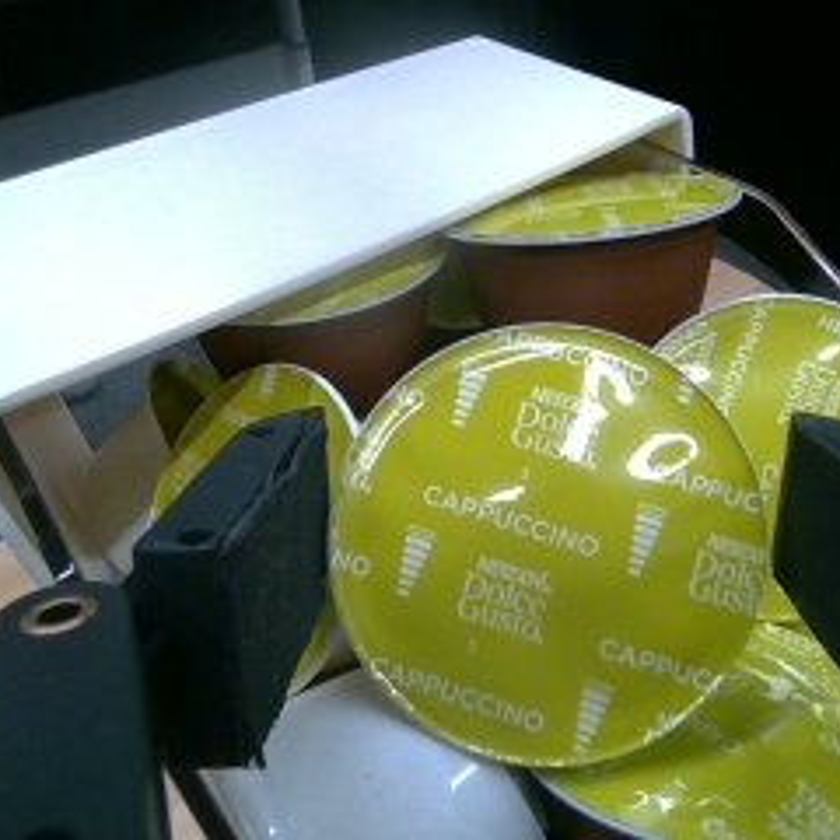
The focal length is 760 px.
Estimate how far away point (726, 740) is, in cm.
7.9
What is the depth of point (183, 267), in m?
0.113
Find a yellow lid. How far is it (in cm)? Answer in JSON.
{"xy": [547, 530], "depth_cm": 7.9}
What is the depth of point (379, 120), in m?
0.149
